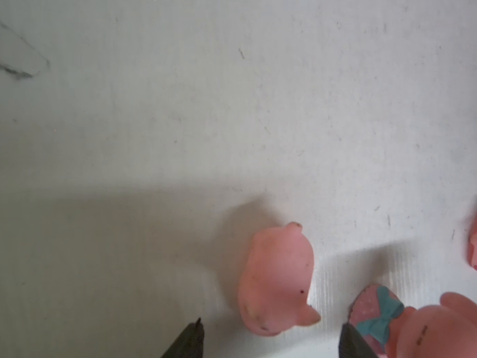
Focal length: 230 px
When shrinking the frame from the left edge only, which survives the crop longest, the pink piglet or the teal bow? The teal bow
If the image were spun a whole turn in its own plane, would the teal bow lie to the right or left of the pink piglet? Right
